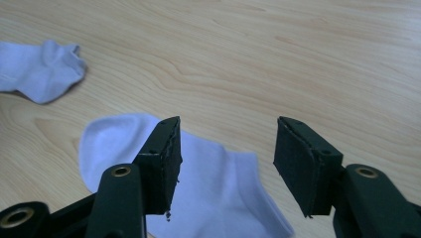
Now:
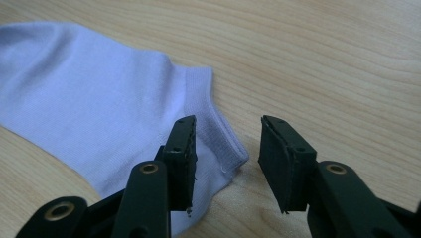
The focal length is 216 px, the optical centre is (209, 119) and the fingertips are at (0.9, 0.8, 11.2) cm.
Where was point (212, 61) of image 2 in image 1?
[254, 147]
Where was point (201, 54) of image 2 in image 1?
[244, 139]
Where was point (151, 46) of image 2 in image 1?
[205, 132]
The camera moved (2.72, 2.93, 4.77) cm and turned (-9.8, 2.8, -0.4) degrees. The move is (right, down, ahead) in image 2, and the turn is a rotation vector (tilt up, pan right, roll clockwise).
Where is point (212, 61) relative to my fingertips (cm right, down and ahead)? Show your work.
In image 1: (254, 147)
Lens distortion: small
Without the rotation = (254, 147) rotated by (9.8, -2.8, 0.4) degrees = (243, 110)
Parallax in y = 110 − 61 = 49 px
Pixels from centre = 110 − 119 = -9 px
Depth = (focal length × move down − pixels from centre × move ahead) / parallax = (216 × 2.93 − (-9) × 4.77) / 49 = (632.88 − (-42.93)) / 49 = 675.81 / 49 = 13.8 cm
Right of the camera = (x − centre x) × depth / focal length = (212 − 209) × 13.8 / 216 = 0.2 cm
Down from the camera = (y − centre y) × depth / focal length = (61 − 119) × 13.8 / 216 = -3.7 cm
Offset = (right, down, depth) − fingertips = (0.2, -3.7, 13.8) − (0.9, 0.8, 11.2) = (-0.7, -4.5, 2.6) cm
Is that point where the fingertips would close? no
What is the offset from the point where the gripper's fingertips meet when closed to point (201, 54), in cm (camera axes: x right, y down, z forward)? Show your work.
In image 1: (244, 139)
Lens distortion: small
Without the rotation = (244, 139) rotated by (9.8, -2.8, 0.4) degrees = (233, 102)
Parallax in y = 102 − 54 = 48 px
Pixels from centre = 102 − 119 = -17 px
Depth = (focal length × move down − pixels from centre × move ahead) / parallax = (216 × 2.93 − (-17) × 4.77) / 48 = (632.88 − (-81.09)) / 48 = 713.97 / 48 = 14.9 cm
Right of the camera = (x − centre x) × depth / focal length = (201 − 209) × 14.9 / 216 = -0.6 cm
Down from the camera = (y − centre y) × depth / focal length = (54 − 119) × 14.9 / 216 = -4.5 cm
Offset = (right, down, depth) − fingertips = (-0.6, -4.5, 14.9) − (0.9, 0.8, 11.2) = (-1.5, -5.3, 3.7) cm
Is that point where the fingertips would close? no
